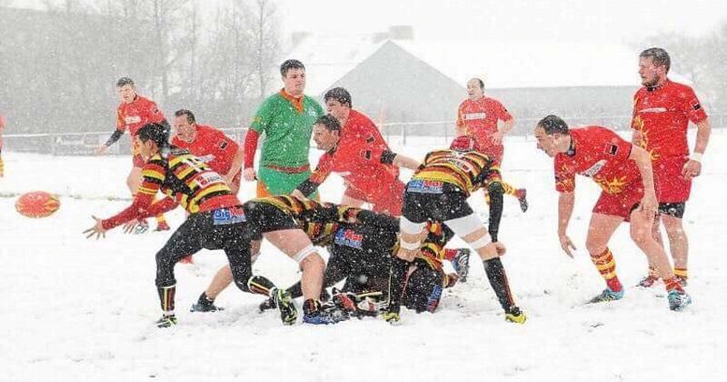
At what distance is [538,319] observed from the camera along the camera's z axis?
1147 cm

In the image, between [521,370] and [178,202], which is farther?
[178,202]

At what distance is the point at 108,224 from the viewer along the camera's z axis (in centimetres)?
1166

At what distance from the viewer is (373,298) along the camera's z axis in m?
12.2

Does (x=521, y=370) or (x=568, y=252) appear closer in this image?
(x=521, y=370)

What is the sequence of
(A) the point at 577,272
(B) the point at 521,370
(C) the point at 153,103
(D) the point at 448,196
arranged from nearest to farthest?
(B) the point at 521,370
(D) the point at 448,196
(A) the point at 577,272
(C) the point at 153,103

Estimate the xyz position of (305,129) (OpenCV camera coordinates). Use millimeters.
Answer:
(-590, -628, 15578)

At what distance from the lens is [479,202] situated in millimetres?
28125

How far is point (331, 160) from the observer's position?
46.1ft

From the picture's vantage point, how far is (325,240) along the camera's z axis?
41.9 ft

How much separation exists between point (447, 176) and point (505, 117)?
9.61 m

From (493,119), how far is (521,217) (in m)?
2.88

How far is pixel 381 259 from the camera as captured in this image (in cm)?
1252

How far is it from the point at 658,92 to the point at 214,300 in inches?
168

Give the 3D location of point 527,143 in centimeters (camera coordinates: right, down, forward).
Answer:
(656, -191, 6087)

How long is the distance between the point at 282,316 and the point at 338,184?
24767 millimetres

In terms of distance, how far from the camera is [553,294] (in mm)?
13453

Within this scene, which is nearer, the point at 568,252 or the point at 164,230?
the point at 568,252

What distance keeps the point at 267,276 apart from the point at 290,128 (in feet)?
5.35

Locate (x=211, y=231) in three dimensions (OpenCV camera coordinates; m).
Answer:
(-1.14, 0.30, 11.38)

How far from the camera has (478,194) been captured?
1208 inches

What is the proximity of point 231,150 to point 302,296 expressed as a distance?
336 cm

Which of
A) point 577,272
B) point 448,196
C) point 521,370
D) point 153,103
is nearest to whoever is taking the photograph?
point 521,370
